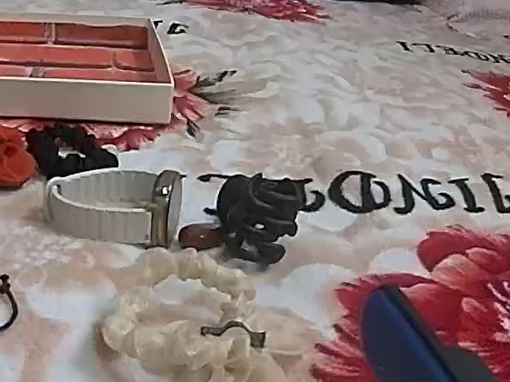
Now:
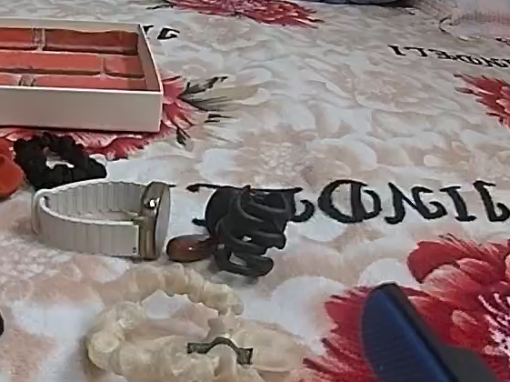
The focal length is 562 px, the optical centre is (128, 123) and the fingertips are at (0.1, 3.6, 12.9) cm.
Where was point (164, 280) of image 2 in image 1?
[177, 265]
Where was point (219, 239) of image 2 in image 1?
[231, 227]
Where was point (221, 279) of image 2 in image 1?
[233, 265]
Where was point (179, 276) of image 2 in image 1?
[192, 261]
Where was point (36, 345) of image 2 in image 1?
[50, 329]
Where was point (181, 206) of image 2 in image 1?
[192, 195]
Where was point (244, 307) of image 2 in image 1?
[256, 292]
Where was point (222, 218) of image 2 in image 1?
[234, 206]
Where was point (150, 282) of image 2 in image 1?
[163, 267]
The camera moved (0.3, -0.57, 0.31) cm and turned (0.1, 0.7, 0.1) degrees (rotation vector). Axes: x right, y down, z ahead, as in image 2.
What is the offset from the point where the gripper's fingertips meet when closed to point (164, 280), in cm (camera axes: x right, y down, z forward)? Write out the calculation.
Same point in image 1: (177, 265)
Lens distortion: too large to triangulate
Depth ≈ 23.6 cm
Right of the camera ≈ 1.6 cm
Down from the camera ≈ 6.8 cm
Offset = (right, down, depth) - fingertips = (1.6, 6.8, 23.6) - (0.1, 3.6, 12.9) = (1.5, 3.2, 10.7) cm
Would the fingertips close on that exact spot? no
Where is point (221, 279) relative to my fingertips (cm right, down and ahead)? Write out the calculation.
Same point in image 1: (233, 265)
Lens distortion: too large to triangulate
Depth ≈ 28.5 cm
Right of the camera ≈ 4.9 cm
Down from the camera ≈ 8.2 cm
Offset = (right, down, depth) - fingertips = (4.9, 8.2, 28.5) - (0.1, 3.6, 12.9) = (4.8, 4.6, 15.6) cm
Would the fingertips close on that exact spot? no
